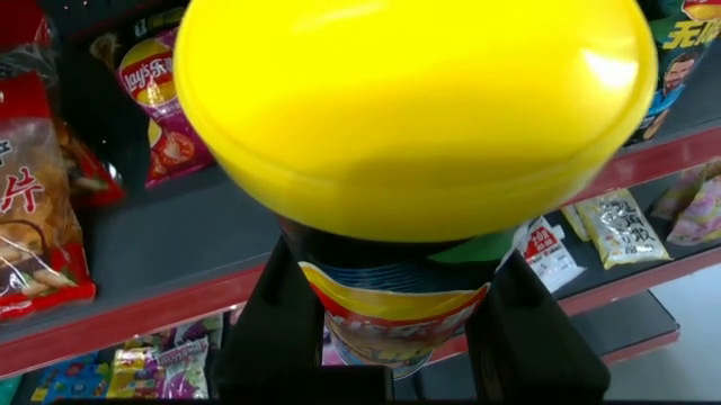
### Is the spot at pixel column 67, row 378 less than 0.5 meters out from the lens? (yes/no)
no

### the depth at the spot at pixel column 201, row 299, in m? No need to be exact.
0.38 meters

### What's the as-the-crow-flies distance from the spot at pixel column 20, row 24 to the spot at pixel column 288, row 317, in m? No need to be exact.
0.58 meters

